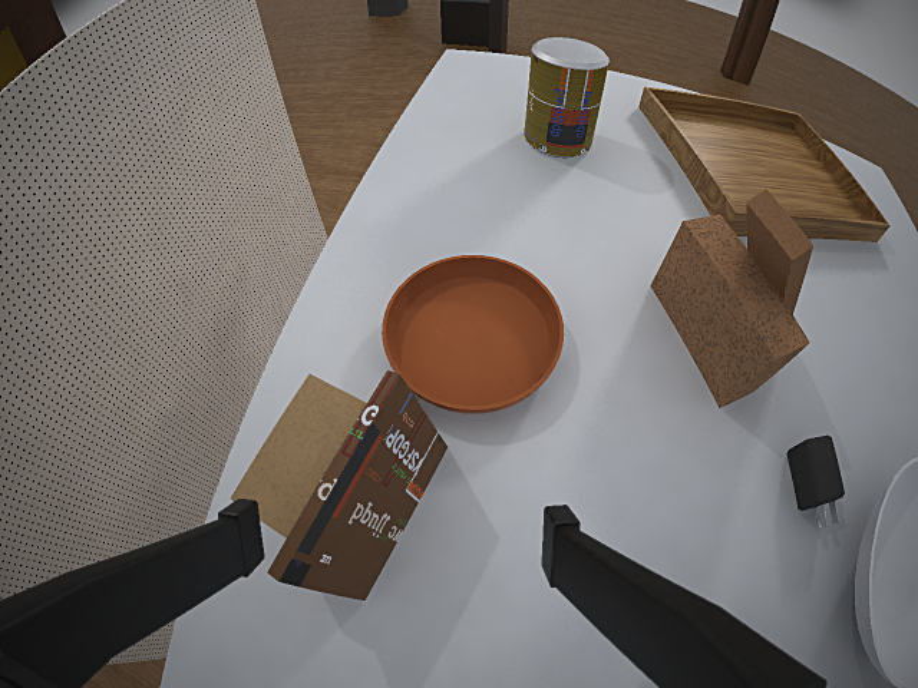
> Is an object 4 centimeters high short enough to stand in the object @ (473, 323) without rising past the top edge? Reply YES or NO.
NO.
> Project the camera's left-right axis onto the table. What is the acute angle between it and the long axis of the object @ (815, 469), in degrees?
89°.
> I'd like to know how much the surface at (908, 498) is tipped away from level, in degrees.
42°.
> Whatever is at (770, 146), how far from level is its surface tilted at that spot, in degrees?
0°.
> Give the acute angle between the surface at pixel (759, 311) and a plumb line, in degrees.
90°.
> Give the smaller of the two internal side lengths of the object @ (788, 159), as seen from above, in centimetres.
22 centimeters.
